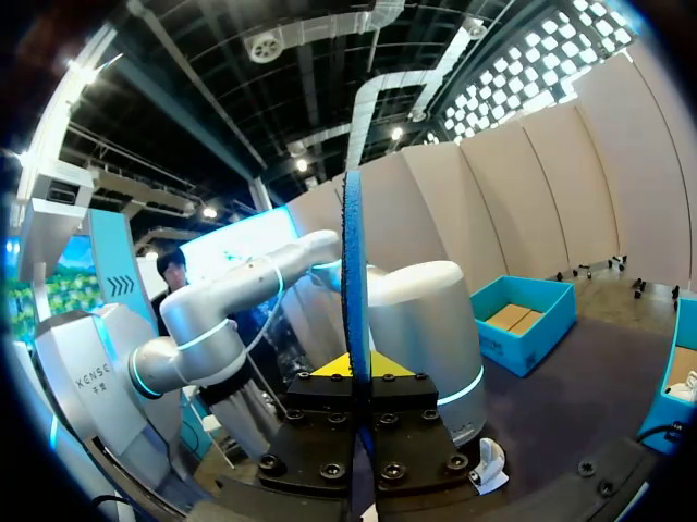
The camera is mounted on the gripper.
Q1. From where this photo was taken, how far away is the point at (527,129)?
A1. ~1.63 metres.

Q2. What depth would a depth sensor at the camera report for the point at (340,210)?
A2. ~1.97 metres.

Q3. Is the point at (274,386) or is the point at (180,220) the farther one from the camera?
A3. The point at (180,220).

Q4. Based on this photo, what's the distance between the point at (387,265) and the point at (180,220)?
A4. ~5.85 metres.

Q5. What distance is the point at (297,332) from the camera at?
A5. ~2.18 metres.

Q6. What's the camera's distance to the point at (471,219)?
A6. ~2.01 metres.

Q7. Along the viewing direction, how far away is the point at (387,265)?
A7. ~1.99 metres.

